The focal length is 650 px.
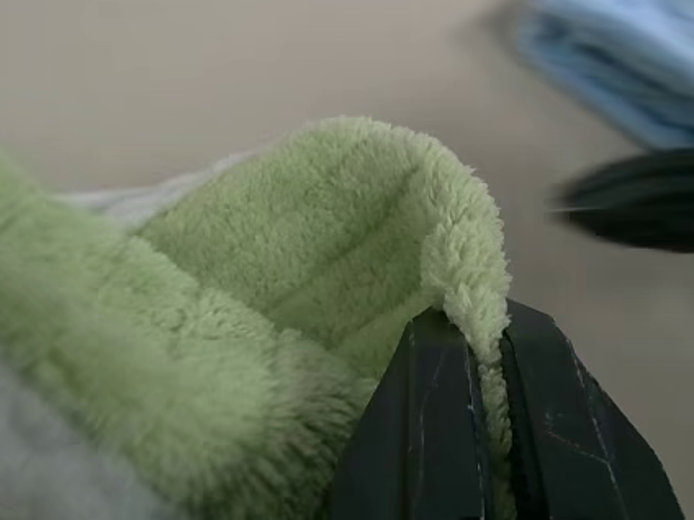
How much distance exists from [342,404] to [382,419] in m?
0.025

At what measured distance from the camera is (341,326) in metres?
0.113

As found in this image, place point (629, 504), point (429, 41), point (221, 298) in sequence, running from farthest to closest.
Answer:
point (429, 41) → point (221, 298) → point (629, 504)

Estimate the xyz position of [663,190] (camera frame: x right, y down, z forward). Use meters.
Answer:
(0.093, -0.020, 0.181)

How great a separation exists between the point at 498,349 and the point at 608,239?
12.7 cm

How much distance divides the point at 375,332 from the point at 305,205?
0.089 ft

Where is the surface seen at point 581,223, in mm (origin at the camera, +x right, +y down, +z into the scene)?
(70, -11, 187)

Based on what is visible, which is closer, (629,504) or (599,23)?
(629,504)

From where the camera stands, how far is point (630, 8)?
1.003 feet

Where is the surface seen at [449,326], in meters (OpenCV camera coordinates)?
(0.013, 0.008, 0.080)

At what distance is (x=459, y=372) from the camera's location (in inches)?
2.85

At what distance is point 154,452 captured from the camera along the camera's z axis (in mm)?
82

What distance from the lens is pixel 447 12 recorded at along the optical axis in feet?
1.028

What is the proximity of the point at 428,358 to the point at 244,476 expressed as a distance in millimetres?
28

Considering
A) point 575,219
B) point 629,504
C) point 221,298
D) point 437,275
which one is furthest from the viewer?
point 575,219

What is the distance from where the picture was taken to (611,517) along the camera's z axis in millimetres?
58

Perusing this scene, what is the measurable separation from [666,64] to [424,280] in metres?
0.274

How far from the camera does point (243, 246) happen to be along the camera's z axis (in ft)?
0.393

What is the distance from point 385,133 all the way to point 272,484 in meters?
0.060

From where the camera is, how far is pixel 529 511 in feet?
0.202

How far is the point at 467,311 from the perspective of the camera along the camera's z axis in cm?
8.0

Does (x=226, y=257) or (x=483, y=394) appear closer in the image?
(x=483, y=394)

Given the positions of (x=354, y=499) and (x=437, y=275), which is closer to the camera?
(x=354, y=499)
